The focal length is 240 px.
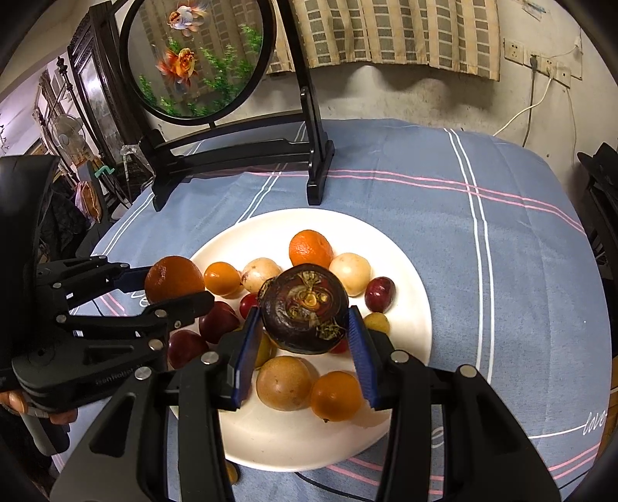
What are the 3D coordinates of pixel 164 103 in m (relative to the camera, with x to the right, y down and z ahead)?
(-0.247, -0.260, 0.300)

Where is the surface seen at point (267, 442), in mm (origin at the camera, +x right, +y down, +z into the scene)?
(-31, 150, 141)

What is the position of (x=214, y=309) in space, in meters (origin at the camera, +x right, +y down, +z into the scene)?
(-0.080, 0.051, 0.193)

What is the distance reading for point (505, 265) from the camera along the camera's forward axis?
18.2cm

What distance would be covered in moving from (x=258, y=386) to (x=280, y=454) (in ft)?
0.19

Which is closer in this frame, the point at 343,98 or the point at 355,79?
the point at 355,79

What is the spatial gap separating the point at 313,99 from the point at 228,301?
27.3cm

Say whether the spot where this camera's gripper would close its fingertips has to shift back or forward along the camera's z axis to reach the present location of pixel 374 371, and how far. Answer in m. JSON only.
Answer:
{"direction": "back", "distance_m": 0.060}

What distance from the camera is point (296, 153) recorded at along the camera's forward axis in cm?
34.3

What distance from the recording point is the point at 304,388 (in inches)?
6.01

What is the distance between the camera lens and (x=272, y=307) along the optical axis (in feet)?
0.35

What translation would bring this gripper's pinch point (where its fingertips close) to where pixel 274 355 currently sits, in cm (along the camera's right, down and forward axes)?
(-2.8, 5.2, 5.9)

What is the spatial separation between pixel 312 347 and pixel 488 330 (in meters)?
0.17

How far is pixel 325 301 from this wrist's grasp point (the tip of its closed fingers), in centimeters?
2.6

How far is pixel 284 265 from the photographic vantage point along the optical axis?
9.85 inches

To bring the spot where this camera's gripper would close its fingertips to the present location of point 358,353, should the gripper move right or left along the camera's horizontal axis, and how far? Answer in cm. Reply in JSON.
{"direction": "right", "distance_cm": 2.0}

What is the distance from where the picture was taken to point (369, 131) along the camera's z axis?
39.9cm

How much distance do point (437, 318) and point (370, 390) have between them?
150 mm

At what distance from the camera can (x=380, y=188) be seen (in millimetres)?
295

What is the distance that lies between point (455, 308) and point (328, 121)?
0.46 meters

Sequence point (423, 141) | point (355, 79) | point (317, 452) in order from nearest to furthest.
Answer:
point (317, 452), point (423, 141), point (355, 79)

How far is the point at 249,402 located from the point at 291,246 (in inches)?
5.88

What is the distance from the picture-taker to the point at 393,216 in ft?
0.86

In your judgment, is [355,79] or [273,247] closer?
[273,247]

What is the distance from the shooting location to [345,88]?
0.77m

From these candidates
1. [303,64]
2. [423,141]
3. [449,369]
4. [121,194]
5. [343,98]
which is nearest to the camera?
[449,369]

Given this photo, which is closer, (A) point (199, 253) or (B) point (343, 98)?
(A) point (199, 253)
